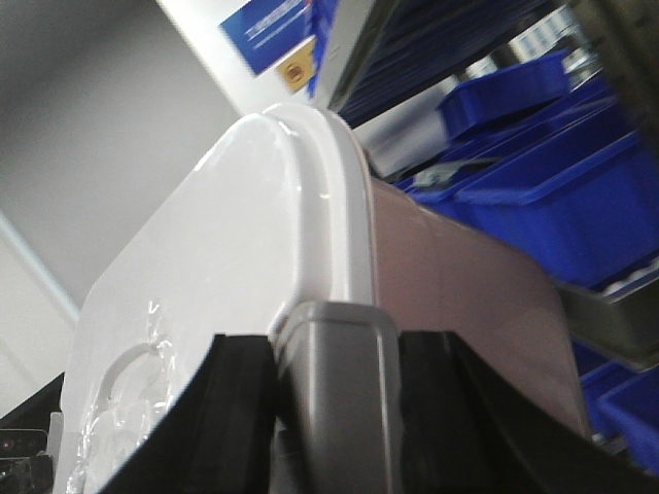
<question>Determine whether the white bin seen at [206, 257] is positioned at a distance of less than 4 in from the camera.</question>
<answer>no</answer>
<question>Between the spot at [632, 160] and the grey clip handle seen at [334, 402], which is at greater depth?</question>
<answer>the spot at [632, 160]</answer>
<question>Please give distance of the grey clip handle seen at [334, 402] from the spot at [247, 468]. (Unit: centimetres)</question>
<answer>~2.7 cm</answer>
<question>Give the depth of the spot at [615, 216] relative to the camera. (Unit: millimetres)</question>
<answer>~720 mm</answer>
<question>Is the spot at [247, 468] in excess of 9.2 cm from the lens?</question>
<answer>no</answer>
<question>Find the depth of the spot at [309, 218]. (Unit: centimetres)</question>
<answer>~14.8 cm</answer>
